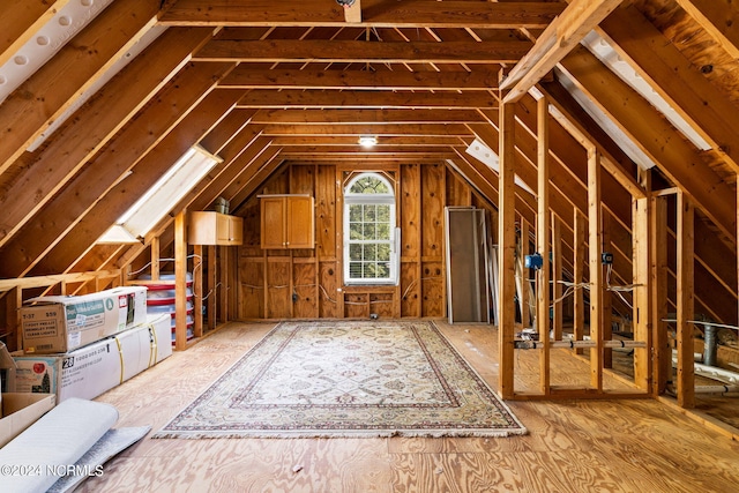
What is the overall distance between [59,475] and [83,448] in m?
0.21

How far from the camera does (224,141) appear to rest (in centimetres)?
392

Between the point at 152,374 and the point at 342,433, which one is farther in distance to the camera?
the point at 152,374

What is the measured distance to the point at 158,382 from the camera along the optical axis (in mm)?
3357

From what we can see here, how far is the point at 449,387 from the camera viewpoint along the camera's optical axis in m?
3.19

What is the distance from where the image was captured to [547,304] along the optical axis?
115 inches

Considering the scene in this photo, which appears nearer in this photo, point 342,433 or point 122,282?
point 342,433

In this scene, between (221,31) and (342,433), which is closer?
(342,433)

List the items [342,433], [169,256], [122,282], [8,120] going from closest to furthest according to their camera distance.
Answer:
1. [8,120]
2. [342,433]
3. [122,282]
4. [169,256]

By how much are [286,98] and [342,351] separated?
2.66m

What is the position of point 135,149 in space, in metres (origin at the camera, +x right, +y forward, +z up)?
(-1.71, 2.89, 0.71)

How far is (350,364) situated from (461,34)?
10.1ft

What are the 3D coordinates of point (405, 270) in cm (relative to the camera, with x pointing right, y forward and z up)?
(59, 634, -39)

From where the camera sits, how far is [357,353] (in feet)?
13.8

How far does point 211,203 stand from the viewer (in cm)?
546

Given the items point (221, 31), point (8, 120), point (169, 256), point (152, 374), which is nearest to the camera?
point (8, 120)

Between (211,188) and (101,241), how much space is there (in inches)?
56.7

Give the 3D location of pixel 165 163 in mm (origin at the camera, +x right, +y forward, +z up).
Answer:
(-1720, 3324, 702)

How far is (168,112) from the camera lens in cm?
292

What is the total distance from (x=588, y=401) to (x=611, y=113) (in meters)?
2.06

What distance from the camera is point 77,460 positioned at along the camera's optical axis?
2.02 m

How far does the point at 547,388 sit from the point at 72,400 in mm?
3203

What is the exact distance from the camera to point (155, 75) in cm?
250
